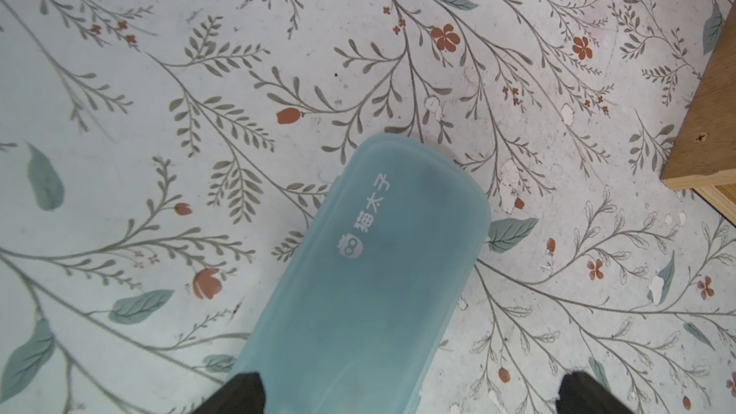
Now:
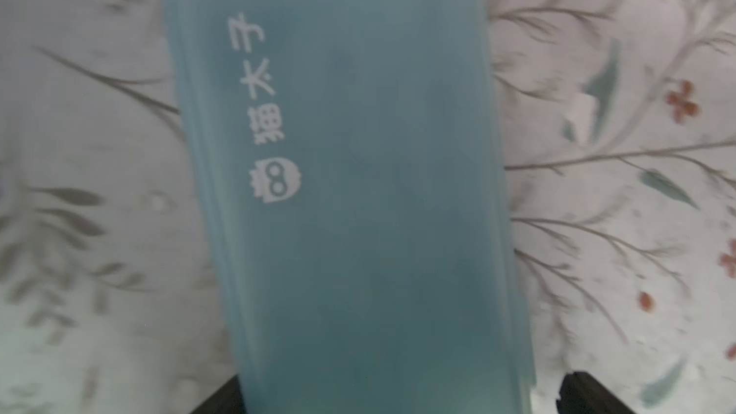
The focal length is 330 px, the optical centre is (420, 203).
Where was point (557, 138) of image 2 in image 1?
[644, 298]
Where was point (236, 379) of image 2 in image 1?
moved
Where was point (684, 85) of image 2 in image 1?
[707, 278]
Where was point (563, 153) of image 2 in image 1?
[647, 307]
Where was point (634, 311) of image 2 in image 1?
[680, 407]
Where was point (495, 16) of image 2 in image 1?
[618, 233]
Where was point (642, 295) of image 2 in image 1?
[685, 398]
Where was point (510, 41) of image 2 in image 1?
[625, 245]
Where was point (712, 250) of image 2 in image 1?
[722, 376]
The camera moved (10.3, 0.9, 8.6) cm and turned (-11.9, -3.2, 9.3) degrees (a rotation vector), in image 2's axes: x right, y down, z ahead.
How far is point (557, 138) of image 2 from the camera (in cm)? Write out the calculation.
In image 1: (644, 298)
Lens distortion: small
Corrected for the turn = (644, 298) rotated by (11.9, 3.2, -9.3) degrees = (673, 191)
Shift in x = 673 - 557 = 116 px
Pixels from centre = 673 - 420 = 253 px
Depth = (focal length × move right - pixels from centre × move ahead) / shift = (330 × 10.3 - 253 × 8.6) / 116 = (3399 - 2175.8) / 116 = 1223.2 / 116 = 10.5 cm
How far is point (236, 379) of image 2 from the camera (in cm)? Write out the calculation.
In image 1: it moved, so can't triangulate
Depth by eye ≈ 8.9 cm
